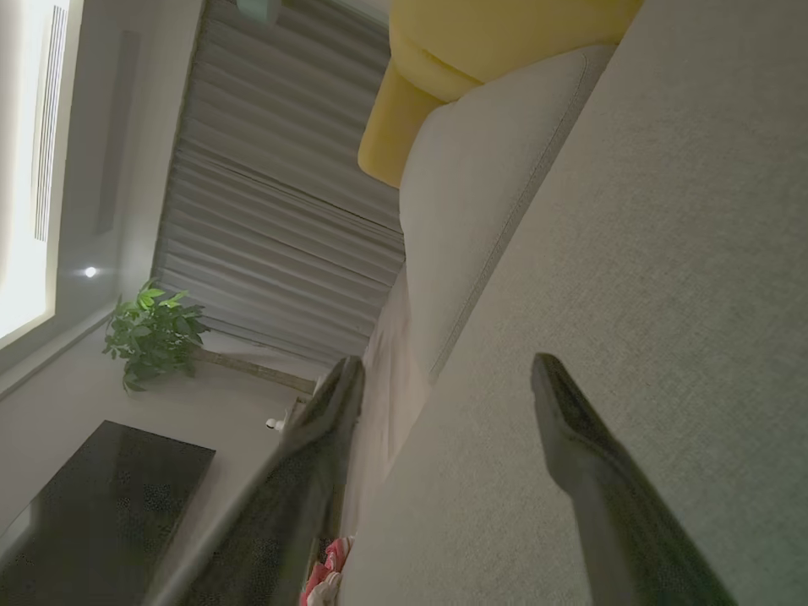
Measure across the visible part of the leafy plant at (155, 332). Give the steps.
True size ≈ 75.5 cm
Edge pixels: (136, 391), (168, 296)
Size in the image = √((168 - 136)² + (391 - 296)²) = 100 px
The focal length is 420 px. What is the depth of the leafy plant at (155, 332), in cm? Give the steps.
Distance from the camera = focal length · true size / size in the image = 420 · 75.5 / 100 = 317.1 cm
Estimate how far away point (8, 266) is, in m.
2.514
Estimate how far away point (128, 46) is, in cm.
278.2
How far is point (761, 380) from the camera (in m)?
0.137
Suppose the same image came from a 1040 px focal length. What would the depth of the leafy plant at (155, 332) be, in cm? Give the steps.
Distance from the camera = focal length · true size / size in the image = 1040 · 75.5 / 100 = 785.2 cm
